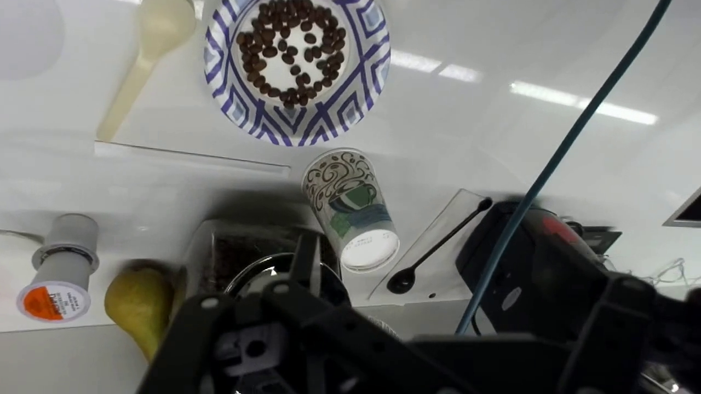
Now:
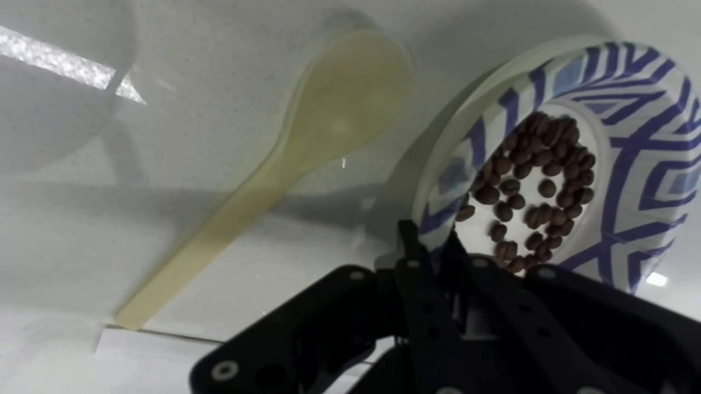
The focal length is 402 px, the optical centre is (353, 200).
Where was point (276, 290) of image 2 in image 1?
[176, 125]
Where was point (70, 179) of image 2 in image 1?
[61, 80]
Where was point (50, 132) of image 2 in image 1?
[46, 60]
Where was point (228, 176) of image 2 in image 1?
[129, 70]
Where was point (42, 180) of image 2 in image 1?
[50, 81]
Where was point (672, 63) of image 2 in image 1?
out of view
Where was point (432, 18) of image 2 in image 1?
out of view
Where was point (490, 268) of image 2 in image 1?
on the gripper
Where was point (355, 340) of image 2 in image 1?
on the gripper
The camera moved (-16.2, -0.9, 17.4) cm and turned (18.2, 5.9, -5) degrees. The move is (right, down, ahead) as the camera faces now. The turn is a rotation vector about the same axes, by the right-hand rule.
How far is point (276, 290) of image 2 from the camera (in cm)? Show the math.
In image 1: (176, 125)
Lens distortion: small
With the camera's turn undone = (176, 125) rotated by (-18.2, -5.9, 5) degrees = (129, 236)
Shift in x = 129 - 276 = -147 px
Pixels from centre = 129 - 353 = -224 px
Depth = (focal length · move right - pixels from centre · move ahead) / shift = (402 · (-16.2) - (-224) · 17.4) / (-147) = (-6512.4 - (-3897.6)) / (-147) = -2614.8 / (-147) = 17.8 cm
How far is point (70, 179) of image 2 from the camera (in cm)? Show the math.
In image 1: (61, 80)
Lens distortion: small
With the camera's turn undone = (61, 80) rotated by (-18.2, -5.9, 5) degrees = (18, 180)
Shift in x = 18 - 70 = -52 px
Pixels from centre = 18 - 353 = -335 px
Depth = (focal length · move right - pixels from centre · move ahead) / shift = (402 · (-16.2) - (-335) · 17.4) / (-52) = (-6512.4 - (-5829)) / (-52) = -683.4 / (-52) = 13.1 cm
